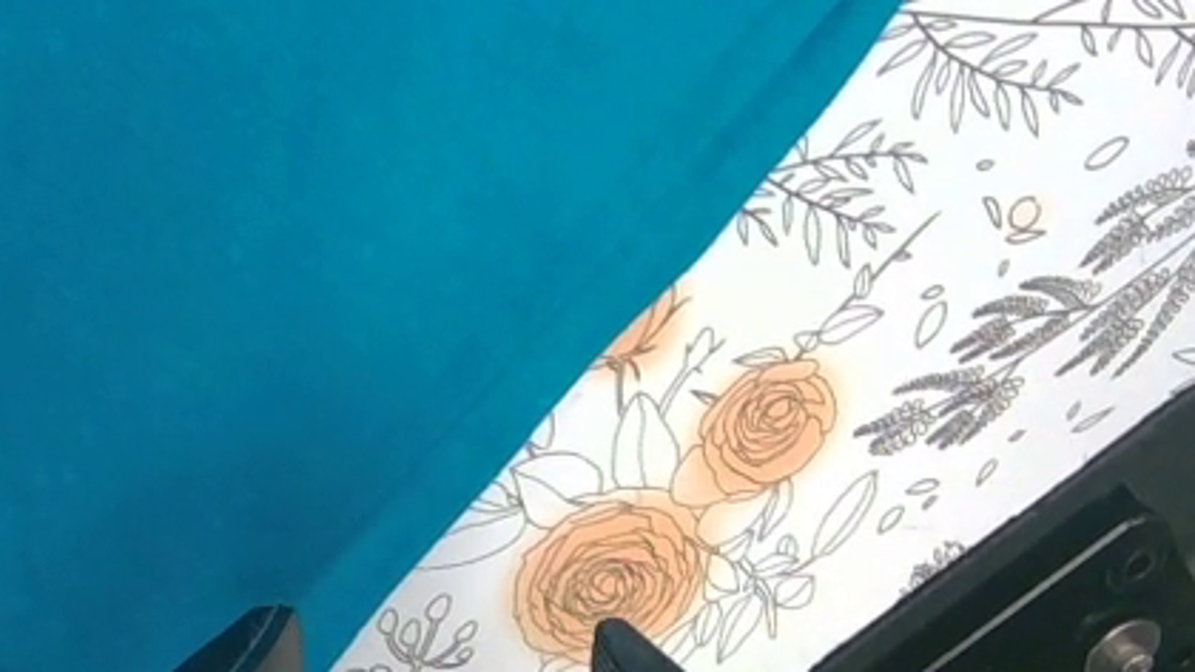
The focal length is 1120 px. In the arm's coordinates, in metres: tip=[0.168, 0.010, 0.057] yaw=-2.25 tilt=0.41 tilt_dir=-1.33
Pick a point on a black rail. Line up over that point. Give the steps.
Black rail: pixel (1039, 633)
Spot straight below the gripper: (372, 469)
Offset right in the picture ~ 0.150 m
Offset up in the picture ~ -0.064 m
Picture right, in the arm's axes = (cos(yaw), sin(yaw)) = (cos(-2.25), sin(-2.25)) = (-0.628, -0.778)
Picture up, in the arm's axes = (-sin(yaw), cos(yaw)) = (0.778, -0.628)
Move = offset right * picture right + offset up * picture up = 0.150 * (-0.628, -0.778) + (-0.064) * (0.778, -0.628) = (-0.144, -0.077) m
Target = tip + move = (0.168, 0.010) + (-0.144, -0.077) = (0.024, -0.067) m
Length of the move = sqrt((-0.144)**2 + (-0.077)**2) = 0.163 m
Lined up before moving (within 0.02 m)? 0.163 >= 0.02, so no
